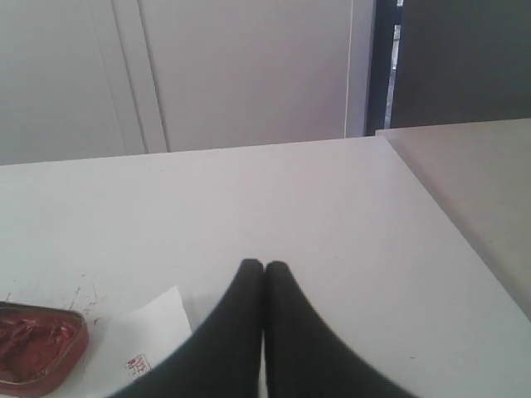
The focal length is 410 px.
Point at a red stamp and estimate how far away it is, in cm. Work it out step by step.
Location: (137, 366)
Endpoints: (129, 371), (146, 361)
Apparent size = √((146 - 129)² + (371 - 361)²) = 20 px
Physical size ≈ 1.8 cm
Distance = focal length · physical size / apparent size = 410 · 1.8 / 20 = 36.9 cm
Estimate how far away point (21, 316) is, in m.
0.43
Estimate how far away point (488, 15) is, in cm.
86.3
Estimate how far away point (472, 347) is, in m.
0.38
